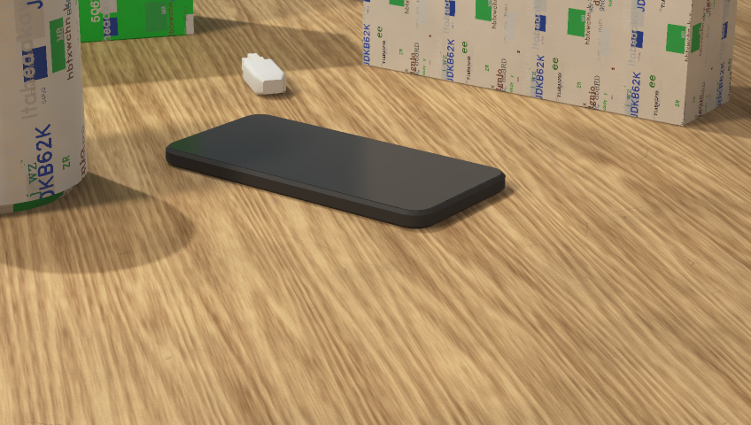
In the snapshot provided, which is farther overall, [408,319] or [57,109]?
[57,109]

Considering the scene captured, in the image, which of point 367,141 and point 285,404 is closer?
point 285,404

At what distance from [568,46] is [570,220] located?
6.90 inches

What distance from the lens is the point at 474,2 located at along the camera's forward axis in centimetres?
89.7

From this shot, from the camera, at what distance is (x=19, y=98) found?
704mm

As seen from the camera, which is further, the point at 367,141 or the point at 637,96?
the point at 637,96

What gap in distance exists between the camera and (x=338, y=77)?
0.928 m

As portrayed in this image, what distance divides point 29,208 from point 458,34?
0.281 meters

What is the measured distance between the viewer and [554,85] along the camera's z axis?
2.896 ft

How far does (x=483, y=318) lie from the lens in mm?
623

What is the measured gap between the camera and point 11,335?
606mm

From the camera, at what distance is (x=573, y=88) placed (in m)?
0.877

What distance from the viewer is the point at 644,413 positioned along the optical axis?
552 mm

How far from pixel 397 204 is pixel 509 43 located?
8.13 inches

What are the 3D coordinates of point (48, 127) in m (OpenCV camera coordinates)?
(-0.139, -0.036, 0.718)

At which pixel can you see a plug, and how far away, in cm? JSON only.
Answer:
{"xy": [263, 75], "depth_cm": 88.9}

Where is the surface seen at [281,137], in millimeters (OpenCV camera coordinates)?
(-45, -35, 799)
